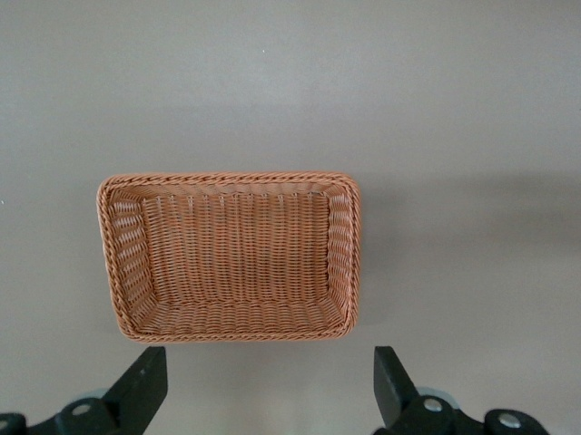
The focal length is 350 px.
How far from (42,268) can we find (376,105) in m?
0.557

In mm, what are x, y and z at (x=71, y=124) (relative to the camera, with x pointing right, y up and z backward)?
(-310, 136, -487)

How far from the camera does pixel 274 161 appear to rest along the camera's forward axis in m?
0.508

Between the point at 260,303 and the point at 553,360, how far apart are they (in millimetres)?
515

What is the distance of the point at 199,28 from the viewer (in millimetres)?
462

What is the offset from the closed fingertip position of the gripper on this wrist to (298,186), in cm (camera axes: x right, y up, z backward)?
(1.7, 11.1, -32.3)

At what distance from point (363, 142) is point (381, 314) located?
0.905 feet

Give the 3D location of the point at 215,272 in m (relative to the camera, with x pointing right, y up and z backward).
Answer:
(-0.120, -0.078, -0.542)

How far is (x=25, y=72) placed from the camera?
469 mm

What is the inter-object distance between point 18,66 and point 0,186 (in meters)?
0.170

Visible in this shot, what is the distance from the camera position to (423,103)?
1.619 ft

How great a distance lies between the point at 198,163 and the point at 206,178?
0.070 meters

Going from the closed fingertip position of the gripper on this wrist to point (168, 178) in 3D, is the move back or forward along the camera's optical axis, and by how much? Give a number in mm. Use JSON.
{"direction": "forward", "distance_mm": 285}

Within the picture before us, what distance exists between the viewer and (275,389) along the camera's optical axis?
0.600 metres

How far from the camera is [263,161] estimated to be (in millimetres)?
507

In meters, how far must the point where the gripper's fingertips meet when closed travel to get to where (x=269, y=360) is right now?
0.456

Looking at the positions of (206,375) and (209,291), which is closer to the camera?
(209,291)

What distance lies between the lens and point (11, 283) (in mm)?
541

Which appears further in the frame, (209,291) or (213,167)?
(209,291)

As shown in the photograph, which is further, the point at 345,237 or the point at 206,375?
the point at 206,375

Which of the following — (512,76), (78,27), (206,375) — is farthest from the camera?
(206,375)

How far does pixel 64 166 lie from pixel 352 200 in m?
0.412

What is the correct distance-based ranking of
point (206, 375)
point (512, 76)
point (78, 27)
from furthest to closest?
1. point (206, 375)
2. point (512, 76)
3. point (78, 27)

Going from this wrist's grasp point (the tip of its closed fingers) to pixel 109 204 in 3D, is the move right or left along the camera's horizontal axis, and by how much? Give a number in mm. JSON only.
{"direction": "left", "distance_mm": 231}

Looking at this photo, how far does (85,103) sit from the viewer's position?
48.1 centimetres

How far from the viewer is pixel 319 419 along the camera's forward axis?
0.617m

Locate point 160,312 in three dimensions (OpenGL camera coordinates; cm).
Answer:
(-20.5, -14.0, -53.9)
